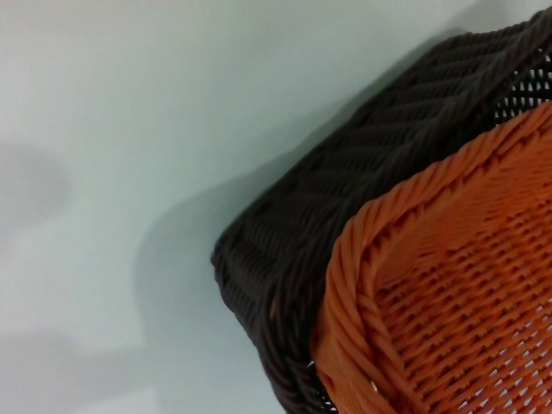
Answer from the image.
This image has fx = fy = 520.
Determine whether the spot at pixel (x=219, y=272) is positioned at a distance of less than 200 millimetres from the camera. Return a boolean. false
distance camera the spot at pixel (x=83, y=323)
(Unit: millimetres) A rough figure will do. ~270 millimetres
Could you check which is nearer to the camera, the spot at pixel (x=371, y=34) or the spot at pixel (x=101, y=81)? the spot at pixel (x=101, y=81)
Distance of the spot at pixel (x=209, y=262) from camera < 200 millimetres? Return a boolean. false
